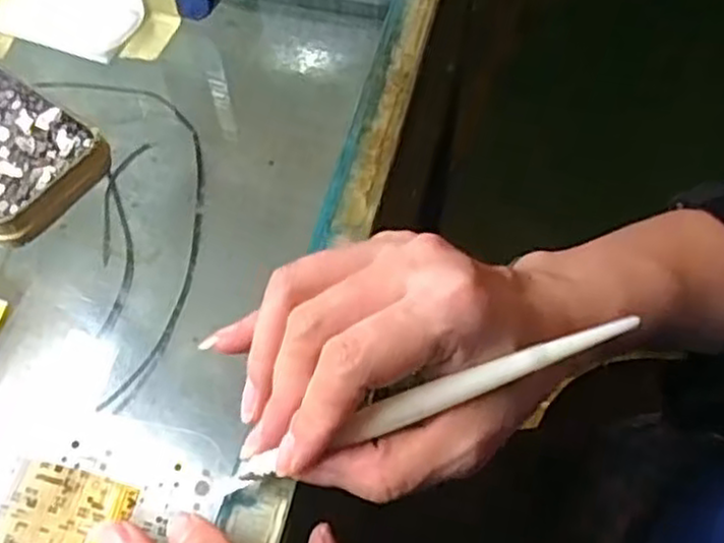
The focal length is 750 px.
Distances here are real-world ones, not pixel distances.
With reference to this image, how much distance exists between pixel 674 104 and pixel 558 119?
25.1cm

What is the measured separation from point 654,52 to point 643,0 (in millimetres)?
120

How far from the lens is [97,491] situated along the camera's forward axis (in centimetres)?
25.0

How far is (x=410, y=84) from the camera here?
35.3cm

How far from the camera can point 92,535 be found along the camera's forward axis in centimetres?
24.4

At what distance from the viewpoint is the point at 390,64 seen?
0.357 meters

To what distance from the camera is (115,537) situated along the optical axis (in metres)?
0.238

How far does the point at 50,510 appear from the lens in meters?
0.246

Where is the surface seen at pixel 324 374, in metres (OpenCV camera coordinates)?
(-0.011, 0.031, 0.225)

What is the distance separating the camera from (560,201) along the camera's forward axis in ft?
5.915

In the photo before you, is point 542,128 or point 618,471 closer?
point 618,471

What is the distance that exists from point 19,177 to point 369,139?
0.487ft

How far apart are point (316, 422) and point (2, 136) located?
0.638 ft

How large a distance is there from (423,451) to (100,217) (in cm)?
35.4

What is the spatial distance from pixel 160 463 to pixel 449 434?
22.3cm

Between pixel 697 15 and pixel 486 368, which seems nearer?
pixel 486 368

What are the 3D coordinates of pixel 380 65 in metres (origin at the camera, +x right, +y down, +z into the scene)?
(0.009, -0.098, 0.356)

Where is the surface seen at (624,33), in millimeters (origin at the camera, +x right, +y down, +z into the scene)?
(551, -500, 1568)

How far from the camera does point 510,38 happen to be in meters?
1.446

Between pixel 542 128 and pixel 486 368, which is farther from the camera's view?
pixel 542 128

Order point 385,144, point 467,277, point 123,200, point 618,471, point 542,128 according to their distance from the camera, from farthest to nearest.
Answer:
point 542,128 > point 123,200 > point 618,471 > point 385,144 > point 467,277

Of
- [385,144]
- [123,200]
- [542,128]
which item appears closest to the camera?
[385,144]

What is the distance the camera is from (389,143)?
0.333 m
